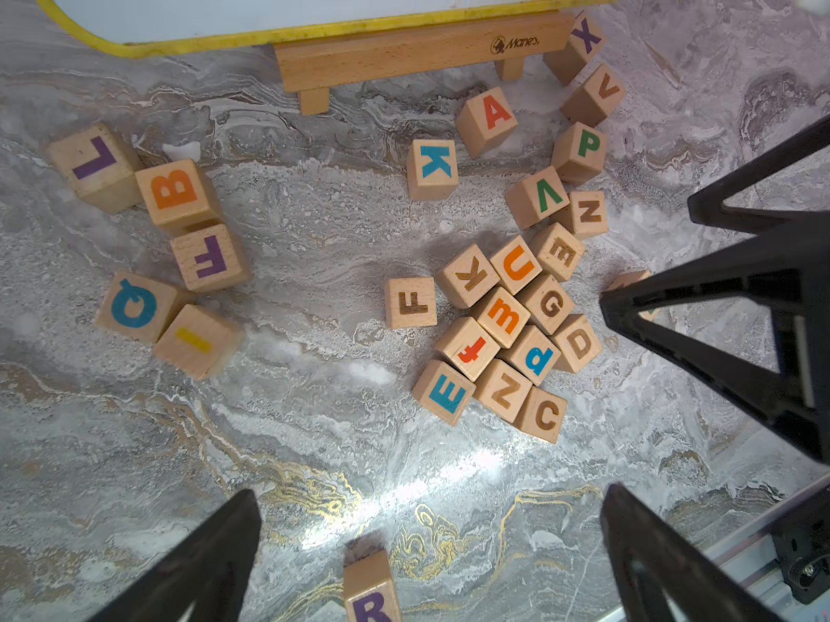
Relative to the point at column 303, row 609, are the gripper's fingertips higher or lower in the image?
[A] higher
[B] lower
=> A
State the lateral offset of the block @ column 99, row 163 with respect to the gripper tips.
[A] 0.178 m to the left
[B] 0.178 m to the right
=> A
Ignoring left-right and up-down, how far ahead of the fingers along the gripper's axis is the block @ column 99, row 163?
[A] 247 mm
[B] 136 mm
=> B
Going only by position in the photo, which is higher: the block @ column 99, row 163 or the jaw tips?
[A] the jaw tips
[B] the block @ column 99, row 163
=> B
